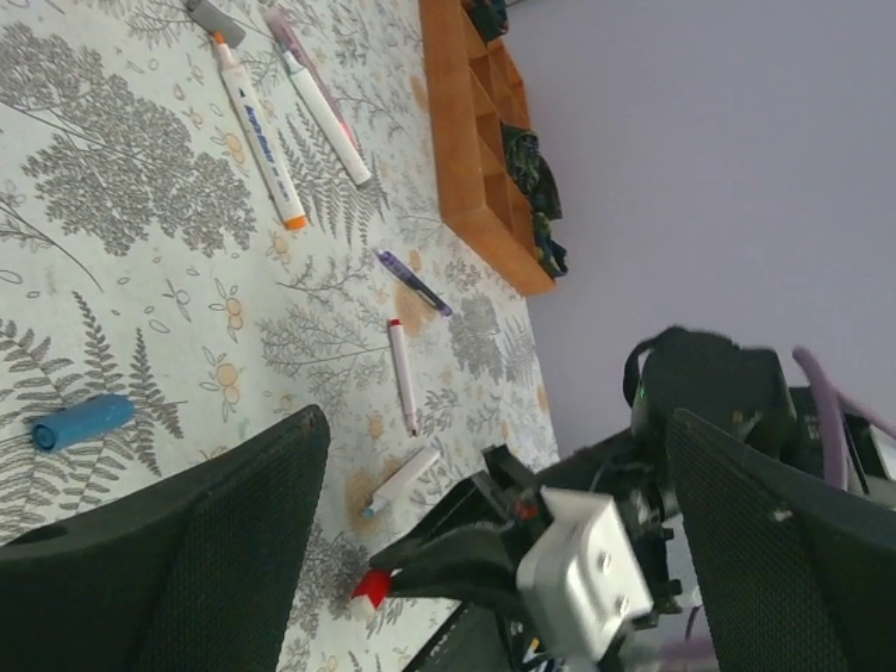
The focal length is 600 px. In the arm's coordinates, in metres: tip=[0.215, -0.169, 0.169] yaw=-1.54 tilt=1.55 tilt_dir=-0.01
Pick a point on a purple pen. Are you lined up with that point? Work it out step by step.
Purple pen: pixel (392, 262)
Where the gripper would land if it went straight down: (46, 511)
Error right in the picture ≈ 0.154 m
Error up in the picture ≈ 0.256 m
Picture right, in the arm's axes = (cos(yaw), sin(yaw)) = (cos(-1.54), sin(-1.54)) = (0.031, -1.000)
Picture up, in the arm's axes = (-sin(yaw), cos(yaw)) = (1.000, 0.031)
Move = error right × picture right + error up × picture up = 0.154 × (0.031, -1.000) + 0.256 × (1.000, 0.031) = (0.261, -0.146) m
New position = tip + move = (0.215, -0.169) + (0.261, -0.146) = (0.476, -0.315) m
Distance to move = √(0.261² + (-0.146)²) = 0.299 m
Lined up (within 0.02 m)? 0.299 ≥ 0.02, so no
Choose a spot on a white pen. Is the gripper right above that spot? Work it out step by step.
White pen: pixel (395, 322)
Where the gripper would land if it went straight down: (46, 511)
Error right in the picture ≈ 0.172 m
Error up in the picture ≈ 0.211 m
Picture right, in the arm's axes = (cos(yaw), sin(yaw)) = (cos(-1.54), sin(-1.54)) = (0.031, -1.000)
Picture up, in the arm's axes = (-sin(yaw), cos(yaw)) = (1.000, 0.031)
Move = error right × picture right + error up × picture up = 0.172 × (0.031, -1.000) + 0.211 × (1.000, 0.031) = (0.216, -0.165) m
New position = tip + move = (0.215, -0.169) + (0.216, -0.165) = (0.431, -0.334) m
Distance to move = √(0.216² + (-0.165)²) = 0.272 m
Lined up (within 0.02 m)? 0.272 ≥ 0.02, so no
